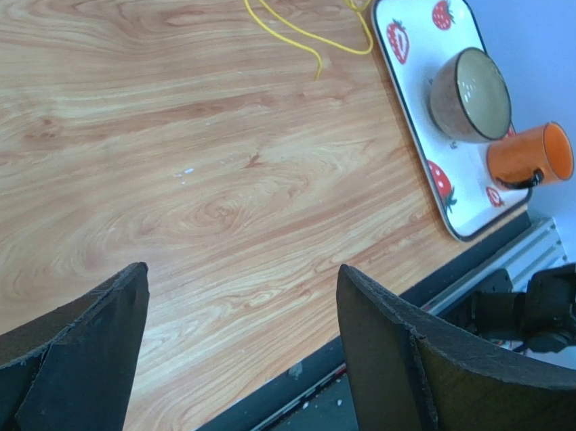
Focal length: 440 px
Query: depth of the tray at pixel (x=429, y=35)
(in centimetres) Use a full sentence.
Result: In camera coordinates, the tray at pixel (x=429, y=35) has a depth of 65.5 centimetres.
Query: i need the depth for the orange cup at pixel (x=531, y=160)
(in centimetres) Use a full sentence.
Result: From the lens, the orange cup at pixel (x=531, y=160) is about 62.6 centimetres away.
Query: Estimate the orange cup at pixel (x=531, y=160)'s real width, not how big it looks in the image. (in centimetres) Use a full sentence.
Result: The orange cup at pixel (x=531, y=160) is roughly 7.9 centimetres across.
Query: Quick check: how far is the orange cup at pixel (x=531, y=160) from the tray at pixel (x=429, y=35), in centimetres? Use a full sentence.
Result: The tray at pixel (x=429, y=35) lies at a distance from the orange cup at pixel (x=531, y=160) of about 23.6 centimetres.
